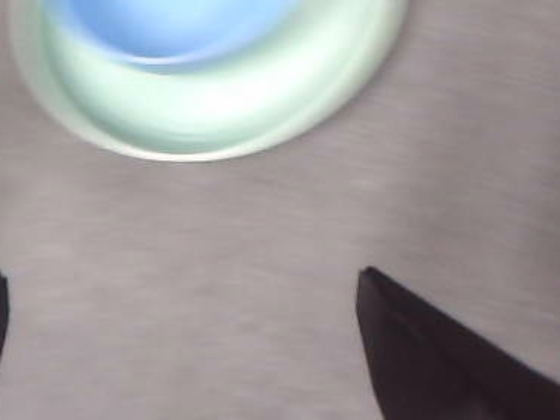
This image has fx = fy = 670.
Which direction and how far sideways to align the fingertips with the green plate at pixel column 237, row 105? No need to be exact. Write numbers in words. Right: three centimetres.
find the forward offset of the green plate from the fingertips along the approach axis
No need to be exact. Write numbers in words. Twenty-three centimetres.
